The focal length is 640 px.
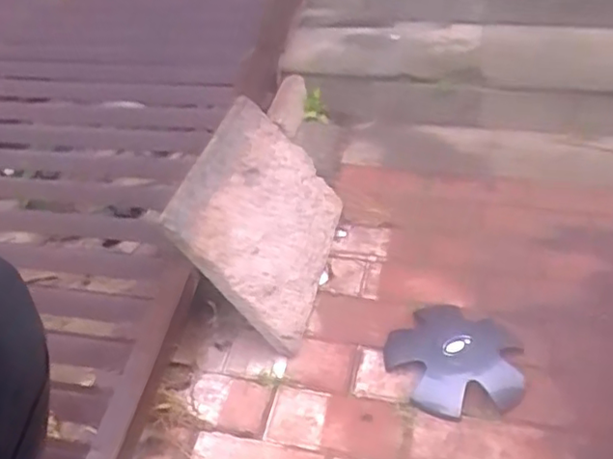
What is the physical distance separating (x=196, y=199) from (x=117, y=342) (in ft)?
0.744

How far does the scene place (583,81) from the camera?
187.0 cm

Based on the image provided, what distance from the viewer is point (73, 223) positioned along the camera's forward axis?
1.106 m

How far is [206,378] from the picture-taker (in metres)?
0.966

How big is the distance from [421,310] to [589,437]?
30.4 centimetres

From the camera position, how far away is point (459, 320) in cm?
104.7

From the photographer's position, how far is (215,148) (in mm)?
1001

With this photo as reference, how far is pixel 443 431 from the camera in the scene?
90.6cm

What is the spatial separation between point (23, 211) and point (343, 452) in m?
0.707

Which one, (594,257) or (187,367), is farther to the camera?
(594,257)

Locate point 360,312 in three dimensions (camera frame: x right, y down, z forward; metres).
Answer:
(0.090, 0.140, 1.071)

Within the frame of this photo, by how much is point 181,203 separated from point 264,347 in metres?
0.269

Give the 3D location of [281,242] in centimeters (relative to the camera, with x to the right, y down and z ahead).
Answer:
(-4.0, 2.1, 100.8)

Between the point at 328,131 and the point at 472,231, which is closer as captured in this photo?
the point at 472,231

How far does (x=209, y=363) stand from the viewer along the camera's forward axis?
98.6 centimetres

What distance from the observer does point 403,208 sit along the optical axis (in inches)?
49.15

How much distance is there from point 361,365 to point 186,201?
36.7cm

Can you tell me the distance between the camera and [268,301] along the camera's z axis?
0.955 m

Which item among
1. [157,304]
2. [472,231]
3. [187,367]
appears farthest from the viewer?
[472,231]

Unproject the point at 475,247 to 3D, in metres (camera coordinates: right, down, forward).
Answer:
(0.311, 0.033, 1.194)

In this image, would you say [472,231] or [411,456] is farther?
[472,231]

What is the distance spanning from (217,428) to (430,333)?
1.187 ft

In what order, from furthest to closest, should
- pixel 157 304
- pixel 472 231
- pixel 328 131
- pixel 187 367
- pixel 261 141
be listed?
pixel 328 131, pixel 472 231, pixel 261 141, pixel 187 367, pixel 157 304
